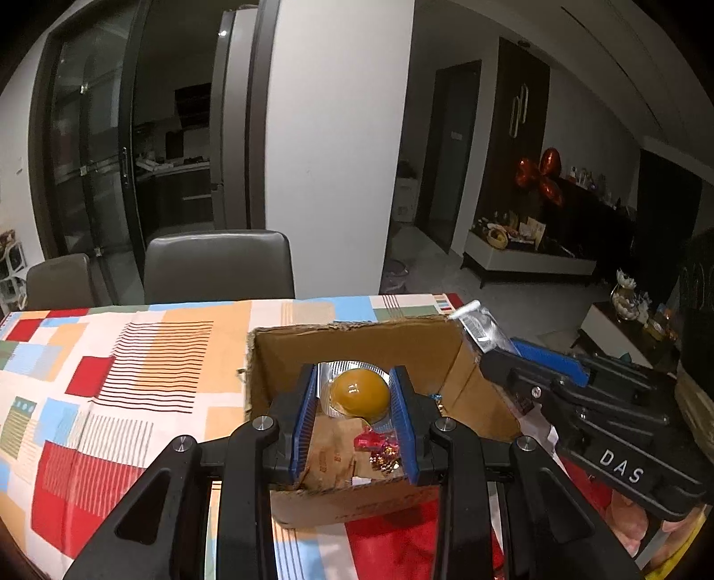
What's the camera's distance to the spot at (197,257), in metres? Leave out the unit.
0.541
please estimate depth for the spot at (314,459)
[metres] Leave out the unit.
0.235
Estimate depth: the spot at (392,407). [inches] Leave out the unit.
4.3
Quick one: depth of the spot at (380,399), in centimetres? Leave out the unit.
10.9
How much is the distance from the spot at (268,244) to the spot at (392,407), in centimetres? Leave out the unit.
53.0
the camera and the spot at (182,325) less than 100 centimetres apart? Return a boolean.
true
